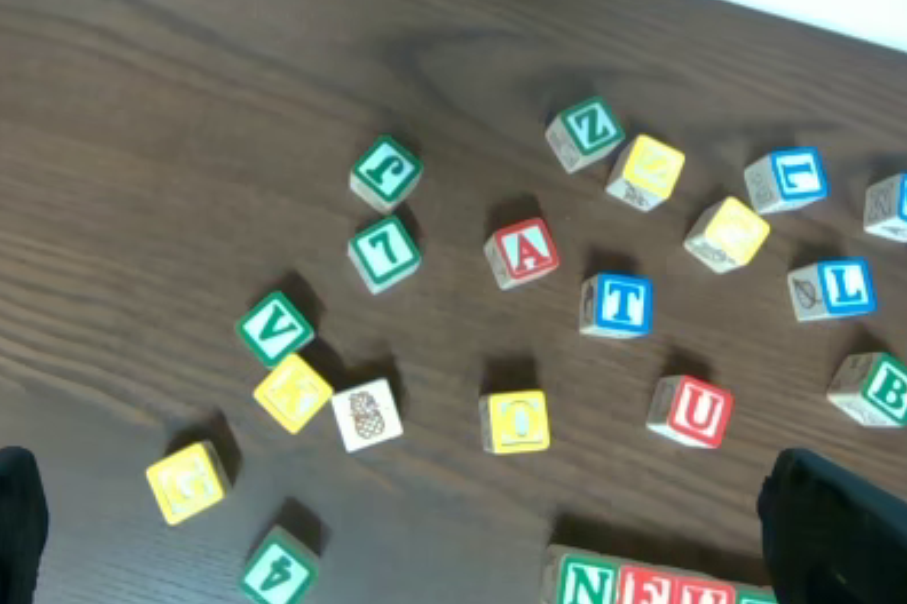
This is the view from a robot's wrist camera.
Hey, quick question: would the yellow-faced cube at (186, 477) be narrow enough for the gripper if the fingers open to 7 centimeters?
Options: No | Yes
Yes
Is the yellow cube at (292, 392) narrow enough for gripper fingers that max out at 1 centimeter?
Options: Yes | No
No
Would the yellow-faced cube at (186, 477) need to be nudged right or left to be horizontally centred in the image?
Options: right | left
right
